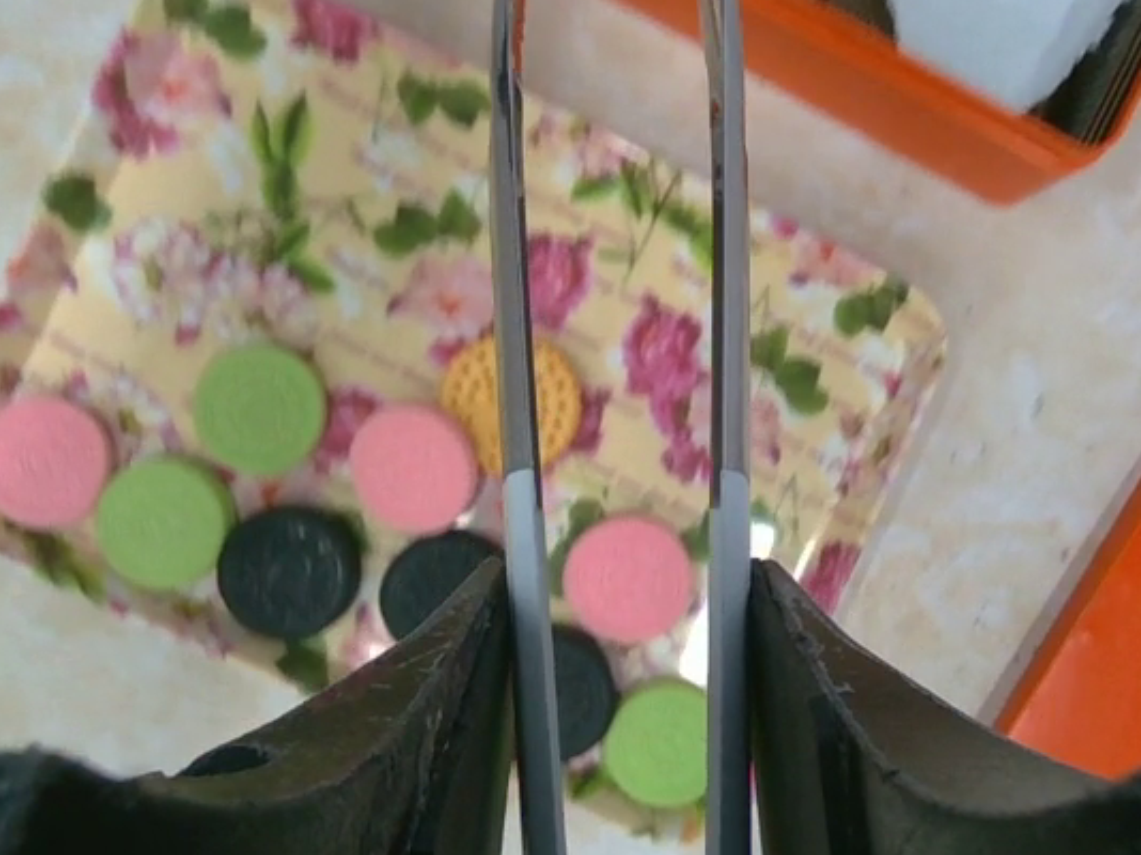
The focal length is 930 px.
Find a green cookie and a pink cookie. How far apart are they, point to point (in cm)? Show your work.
Green cookie: pixel (263, 402), depth: about 30.9 cm
Pink cookie: pixel (41, 456), depth: about 30.6 cm
Gap in the image plane: about 7.6 cm
Depth gap = 30.9 - 30.6 = 0.3 cm
Straight-line distance = sqrt(gap in the image plane^2 + depth gap^2) = sqrt(7.6^2 + 0.3^2) = 7.6 cm
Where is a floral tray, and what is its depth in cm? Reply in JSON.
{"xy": [263, 197], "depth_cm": 31.5}
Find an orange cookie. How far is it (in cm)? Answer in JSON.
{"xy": [471, 381], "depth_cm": 30.9}
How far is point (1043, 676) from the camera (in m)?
0.33
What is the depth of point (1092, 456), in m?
0.34
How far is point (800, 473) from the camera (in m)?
0.33
